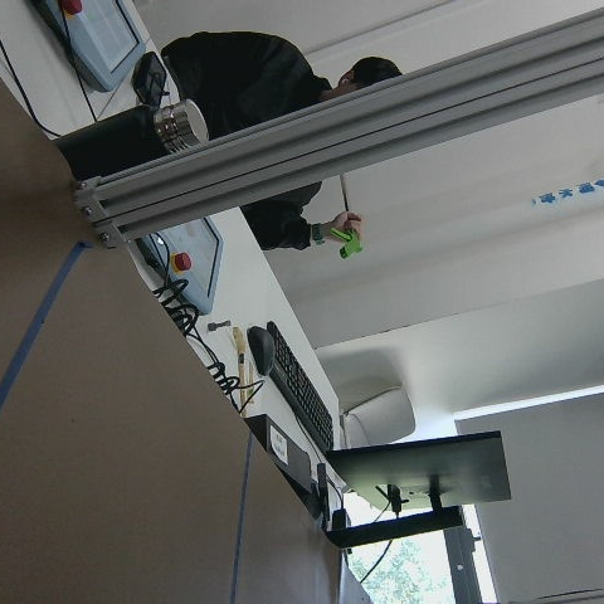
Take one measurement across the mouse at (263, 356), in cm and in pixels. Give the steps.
True span ≈ 10.7 cm
Endpoints: (257, 326), (268, 374)
Span in the image = √((268 − 257)² + (374 − 326)²) = 49 px
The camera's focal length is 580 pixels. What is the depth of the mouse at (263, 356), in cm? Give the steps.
Depth = focal length × true span ÷ span in the image = 580 × 10.7 ÷ 49 = 126.7 cm
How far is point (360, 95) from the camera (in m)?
0.504
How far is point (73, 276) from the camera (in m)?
0.540
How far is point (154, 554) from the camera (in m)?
0.551
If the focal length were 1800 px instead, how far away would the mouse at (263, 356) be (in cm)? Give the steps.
Depth = focal length × true span ÷ span in the image = 1800 × 10.7 ÷ 49 = 393.1 cm
